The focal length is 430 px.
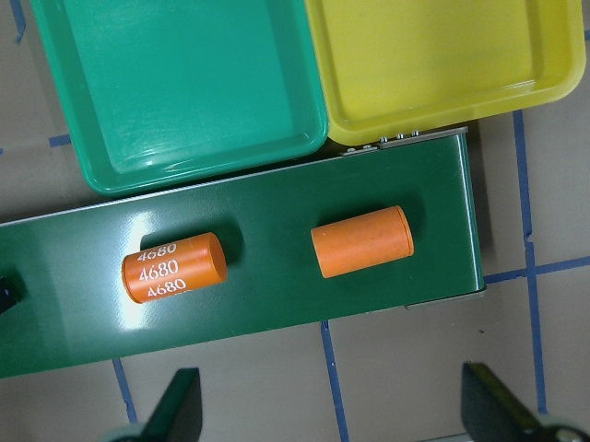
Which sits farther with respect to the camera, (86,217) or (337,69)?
(337,69)

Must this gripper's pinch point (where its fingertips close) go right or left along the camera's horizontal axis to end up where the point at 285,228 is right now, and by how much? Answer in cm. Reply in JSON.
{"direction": "left", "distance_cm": 2.5}

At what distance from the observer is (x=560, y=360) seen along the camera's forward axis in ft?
1.640

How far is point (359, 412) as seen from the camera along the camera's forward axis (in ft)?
1.668

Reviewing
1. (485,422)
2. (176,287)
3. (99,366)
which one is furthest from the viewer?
(99,366)

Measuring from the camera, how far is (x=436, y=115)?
417 mm

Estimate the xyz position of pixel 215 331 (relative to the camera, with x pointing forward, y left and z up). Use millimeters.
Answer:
(415, 83, -110)

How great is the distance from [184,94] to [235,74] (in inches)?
2.21

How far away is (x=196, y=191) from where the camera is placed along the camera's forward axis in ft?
1.291

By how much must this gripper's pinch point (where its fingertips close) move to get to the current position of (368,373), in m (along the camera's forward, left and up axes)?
(0.339, -0.069, -0.122)

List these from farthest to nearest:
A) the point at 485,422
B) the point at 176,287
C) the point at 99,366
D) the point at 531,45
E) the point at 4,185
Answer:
the point at 99,366
the point at 4,185
the point at 531,45
the point at 176,287
the point at 485,422

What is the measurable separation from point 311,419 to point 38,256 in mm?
349

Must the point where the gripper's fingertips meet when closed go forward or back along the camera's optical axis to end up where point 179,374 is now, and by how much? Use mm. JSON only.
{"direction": "back", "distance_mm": 21}

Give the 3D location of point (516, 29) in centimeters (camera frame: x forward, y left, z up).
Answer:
(42.6, -21.7, 19.0)

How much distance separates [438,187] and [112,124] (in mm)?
334

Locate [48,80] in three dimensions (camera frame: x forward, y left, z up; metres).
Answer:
(0.437, 0.259, 0.142)

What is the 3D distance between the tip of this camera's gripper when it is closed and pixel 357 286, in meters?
0.253

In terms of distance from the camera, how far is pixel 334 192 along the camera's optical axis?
15.49 inches

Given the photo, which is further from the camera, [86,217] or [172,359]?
[172,359]

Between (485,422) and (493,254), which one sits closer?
(485,422)

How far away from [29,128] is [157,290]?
0.235m

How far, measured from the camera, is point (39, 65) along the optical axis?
1.423 feet

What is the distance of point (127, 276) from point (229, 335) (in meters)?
0.112

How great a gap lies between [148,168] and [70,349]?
0.645 feet

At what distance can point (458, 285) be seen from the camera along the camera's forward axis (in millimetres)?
409

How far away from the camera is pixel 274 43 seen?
424 millimetres

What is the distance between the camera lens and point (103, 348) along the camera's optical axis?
418 millimetres
